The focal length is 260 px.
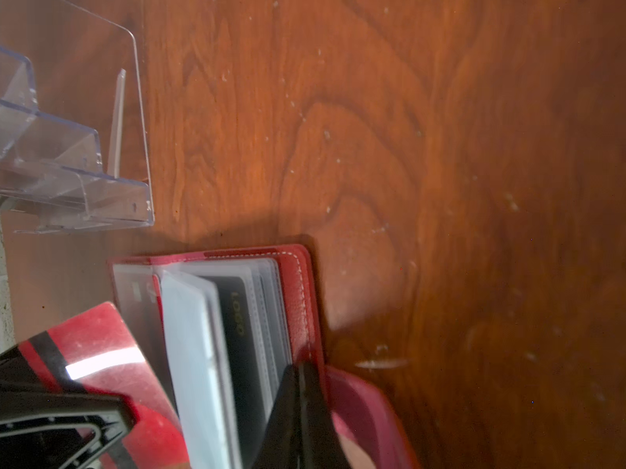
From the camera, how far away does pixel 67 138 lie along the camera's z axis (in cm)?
12.3

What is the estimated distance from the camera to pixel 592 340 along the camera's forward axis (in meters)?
0.060

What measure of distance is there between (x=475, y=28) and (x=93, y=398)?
0.649 ft

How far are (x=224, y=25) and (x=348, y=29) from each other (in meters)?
0.059

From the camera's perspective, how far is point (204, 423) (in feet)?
0.301

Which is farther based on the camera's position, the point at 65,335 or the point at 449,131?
the point at 65,335

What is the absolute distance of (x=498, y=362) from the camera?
6.9 centimetres

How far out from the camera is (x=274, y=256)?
0.319 feet

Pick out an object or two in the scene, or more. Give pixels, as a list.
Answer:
- black card (239, 324)
- clear acrylic tiered stand (41, 142)

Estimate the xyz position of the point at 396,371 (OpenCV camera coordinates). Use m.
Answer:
(0.025, 0.039, 0.083)

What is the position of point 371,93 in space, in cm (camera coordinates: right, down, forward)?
(1.7, -3.9, 7.8)

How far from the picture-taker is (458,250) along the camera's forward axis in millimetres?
71

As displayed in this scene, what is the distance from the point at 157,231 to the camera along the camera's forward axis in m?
0.150

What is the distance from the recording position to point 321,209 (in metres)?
0.091

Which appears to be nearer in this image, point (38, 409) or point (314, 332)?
point (314, 332)

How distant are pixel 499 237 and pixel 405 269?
23mm

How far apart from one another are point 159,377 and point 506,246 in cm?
17.1

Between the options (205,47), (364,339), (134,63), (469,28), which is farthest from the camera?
(134,63)
